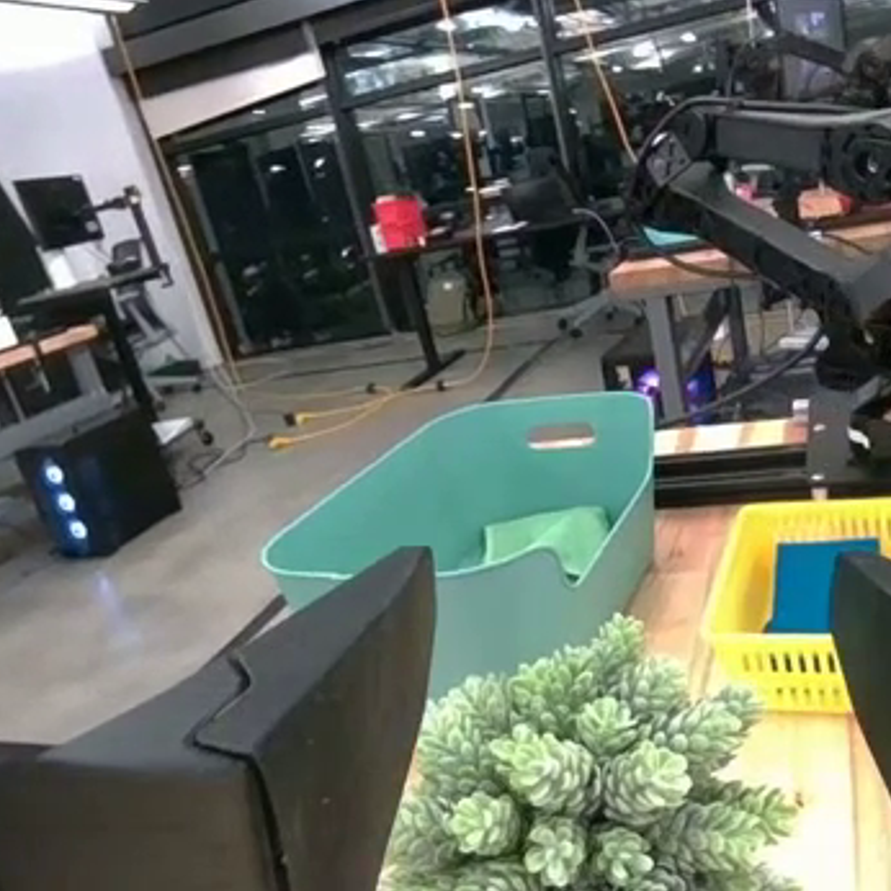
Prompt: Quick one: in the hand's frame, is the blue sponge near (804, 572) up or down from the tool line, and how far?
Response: down: 0.196m

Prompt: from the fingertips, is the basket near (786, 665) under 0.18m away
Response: nope

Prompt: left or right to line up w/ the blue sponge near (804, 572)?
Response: right

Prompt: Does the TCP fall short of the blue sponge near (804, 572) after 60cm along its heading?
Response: nope

